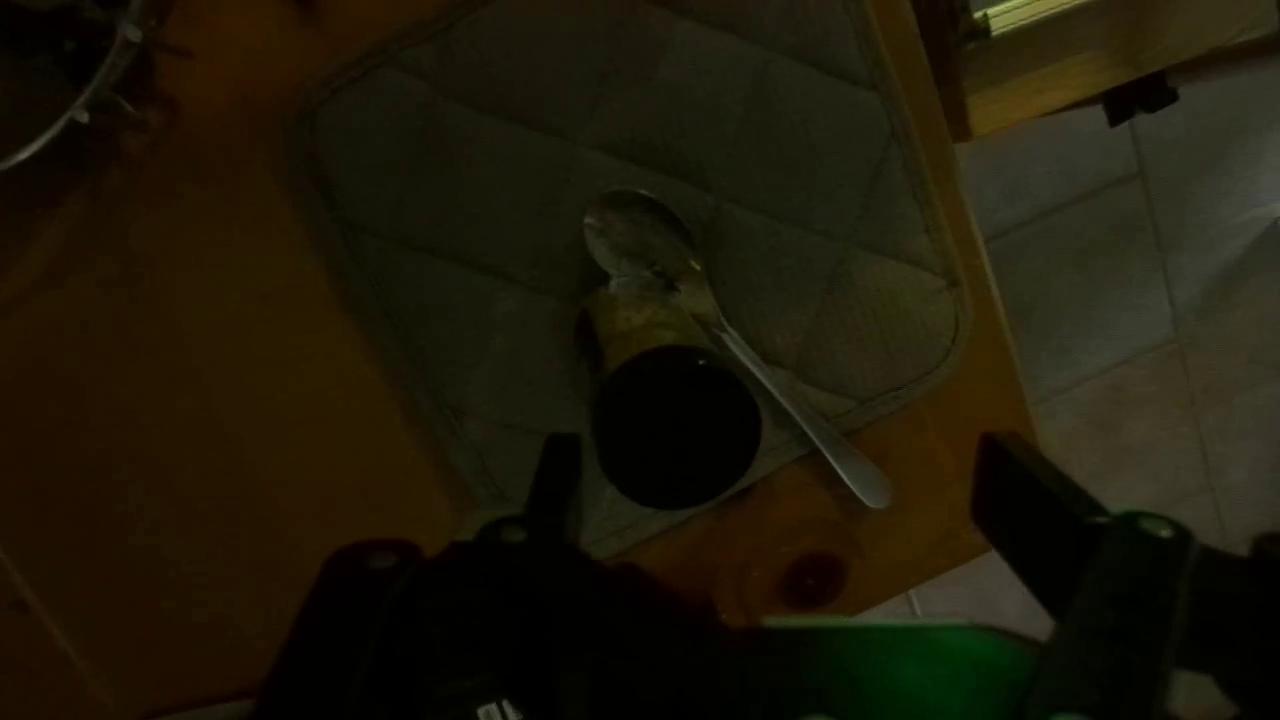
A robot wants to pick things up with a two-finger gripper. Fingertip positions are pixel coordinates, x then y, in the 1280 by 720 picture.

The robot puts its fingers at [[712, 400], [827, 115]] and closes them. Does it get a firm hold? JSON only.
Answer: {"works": false, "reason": "finger_hits_object"}

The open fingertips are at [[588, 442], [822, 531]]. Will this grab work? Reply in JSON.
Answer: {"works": false, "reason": "finger_hits_object"}

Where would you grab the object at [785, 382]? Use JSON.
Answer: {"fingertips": [[647, 537], [761, 276]]}

